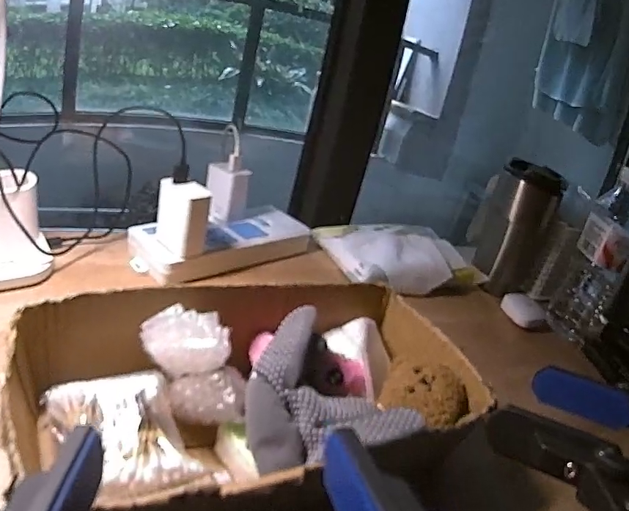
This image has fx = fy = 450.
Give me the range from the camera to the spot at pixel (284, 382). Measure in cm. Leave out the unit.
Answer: 22.0
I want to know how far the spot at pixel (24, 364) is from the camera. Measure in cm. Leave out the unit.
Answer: 19.6
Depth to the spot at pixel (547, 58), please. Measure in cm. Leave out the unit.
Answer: 168.0
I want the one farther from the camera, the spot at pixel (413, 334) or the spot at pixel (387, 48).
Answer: spot at pixel (387, 48)
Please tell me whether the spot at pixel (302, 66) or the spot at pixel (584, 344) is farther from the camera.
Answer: spot at pixel (302, 66)
